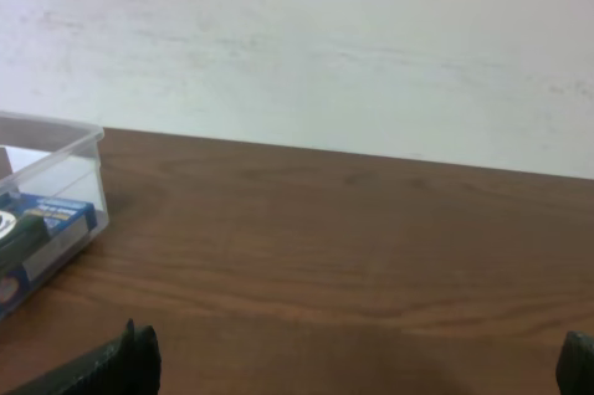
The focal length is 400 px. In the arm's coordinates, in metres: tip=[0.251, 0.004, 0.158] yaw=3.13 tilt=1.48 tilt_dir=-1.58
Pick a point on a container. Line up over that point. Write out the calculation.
Container: pixel (34, 196)
Spot straight below the gripper: below the image
Error right in the image ≈ -0.248 m
Error up in the image ≈ 0.206 m
Image right, in the arm's axes = (cos(yaw), sin(yaw)) = (cos(3.13), sin(3.13)) = (-1.000, 0.012)
Image up, in the arm's axes = (-sin(yaw), cos(yaw)) = (-0.012, -1.000)
Move = error right · image right + error up · image up = -0.248 · (-1.000, 0.012) + 0.206 · (-0.012, -1.000) = (0.246, -0.209) m
New position = tip + move = (0.251, 0.004) + (0.246, -0.209) = (0.497, -0.205) m
Distance to move = √(0.246² + (-0.209)²) = 0.323 m
Lined up already (within 0.02 m)? 0.323 ≥ 0.02, so no
